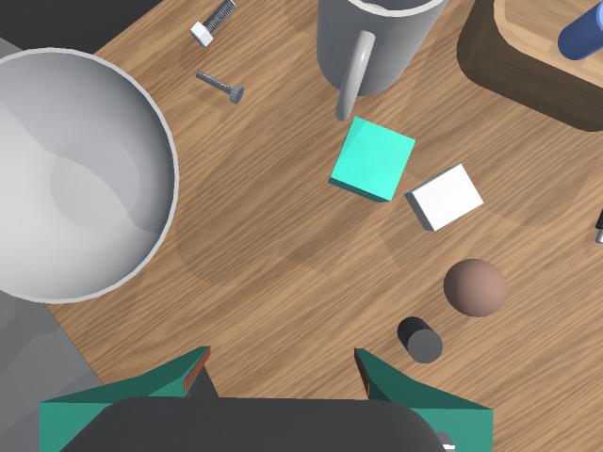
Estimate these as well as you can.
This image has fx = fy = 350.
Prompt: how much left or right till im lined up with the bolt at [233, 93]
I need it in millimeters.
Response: 45 mm to the left

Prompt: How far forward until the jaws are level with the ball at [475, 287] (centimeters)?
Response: 8.7 cm

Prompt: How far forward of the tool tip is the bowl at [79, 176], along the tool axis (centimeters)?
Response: 12.9 cm

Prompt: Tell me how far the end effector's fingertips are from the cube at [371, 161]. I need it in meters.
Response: 0.141 m

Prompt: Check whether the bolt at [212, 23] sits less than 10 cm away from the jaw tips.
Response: No

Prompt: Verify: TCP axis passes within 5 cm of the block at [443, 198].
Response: No

